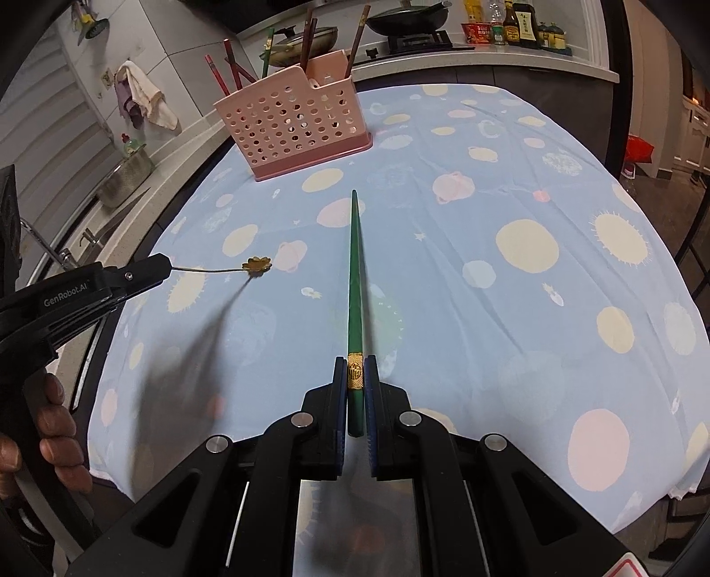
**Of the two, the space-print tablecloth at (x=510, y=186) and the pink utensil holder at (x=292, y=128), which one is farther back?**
The pink utensil holder, it's more distant.

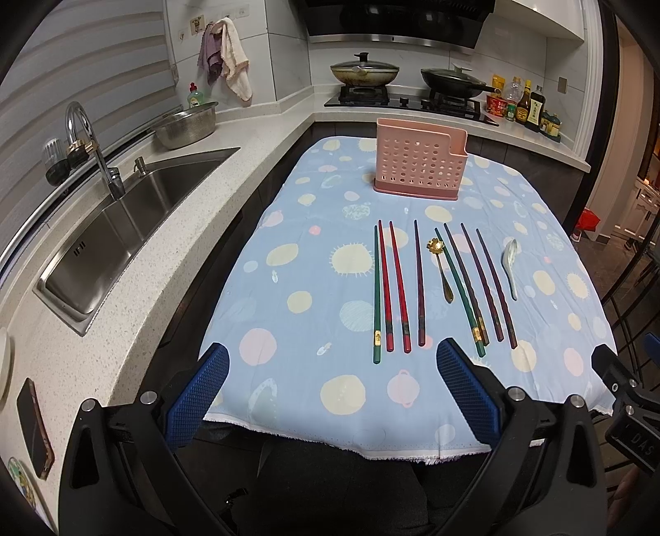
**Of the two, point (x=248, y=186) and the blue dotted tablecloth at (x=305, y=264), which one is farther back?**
Point (x=248, y=186), it's more distant.

